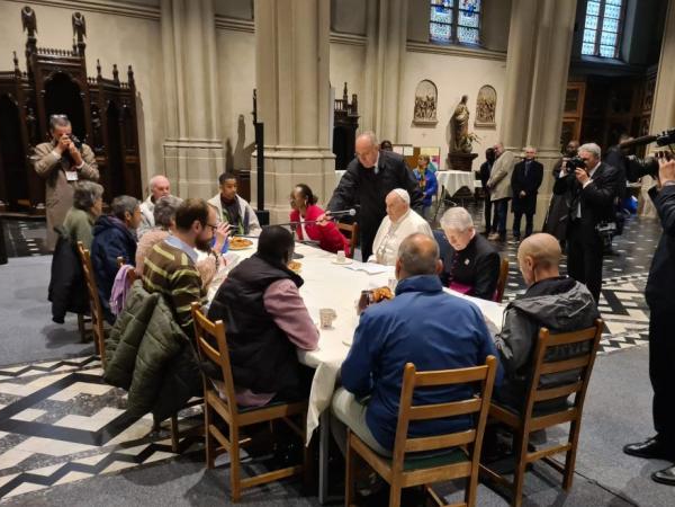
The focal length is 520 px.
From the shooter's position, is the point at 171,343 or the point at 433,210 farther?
the point at 433,210

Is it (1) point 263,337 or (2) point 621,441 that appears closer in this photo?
(1) point 263,337

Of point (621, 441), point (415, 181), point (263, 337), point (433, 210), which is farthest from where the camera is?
point (433, 210)

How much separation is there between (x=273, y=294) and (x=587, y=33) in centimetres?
1619

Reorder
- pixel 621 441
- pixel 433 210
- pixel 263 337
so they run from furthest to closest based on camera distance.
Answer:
pixel 433 210 > pixel 621 441 > pixel 263 337

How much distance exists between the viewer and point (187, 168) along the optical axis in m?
10.7

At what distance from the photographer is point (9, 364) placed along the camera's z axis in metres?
3.73

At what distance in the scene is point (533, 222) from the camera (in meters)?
9.39

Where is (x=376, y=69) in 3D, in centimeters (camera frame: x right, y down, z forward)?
(93, -442, 1259)

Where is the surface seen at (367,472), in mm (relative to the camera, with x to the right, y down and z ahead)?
(137, 1005, 2410)

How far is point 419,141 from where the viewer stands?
13.5 m

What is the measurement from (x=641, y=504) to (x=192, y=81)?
10099 millimetres

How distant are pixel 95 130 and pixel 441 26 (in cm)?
913

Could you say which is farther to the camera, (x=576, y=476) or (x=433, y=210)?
(x=433, y=210)

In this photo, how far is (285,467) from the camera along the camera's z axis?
8.62 feet

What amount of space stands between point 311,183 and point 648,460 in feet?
17.2

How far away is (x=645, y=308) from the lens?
5.26 metres

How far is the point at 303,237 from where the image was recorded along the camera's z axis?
192 inches

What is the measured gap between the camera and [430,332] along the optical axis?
1.81 m

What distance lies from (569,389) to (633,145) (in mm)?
1913

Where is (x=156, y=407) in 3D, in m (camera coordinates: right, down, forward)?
(-0.86, 0.73, 2.51)

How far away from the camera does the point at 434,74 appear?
1344cm

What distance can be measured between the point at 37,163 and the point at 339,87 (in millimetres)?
8629
